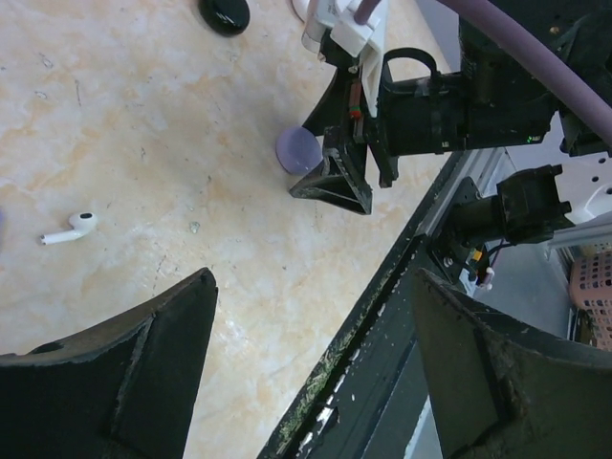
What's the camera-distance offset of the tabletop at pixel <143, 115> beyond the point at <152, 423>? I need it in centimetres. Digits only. 19.1
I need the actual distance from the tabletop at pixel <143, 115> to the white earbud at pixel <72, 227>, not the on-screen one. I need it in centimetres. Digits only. 10.0
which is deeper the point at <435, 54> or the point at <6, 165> point at <435, 54>
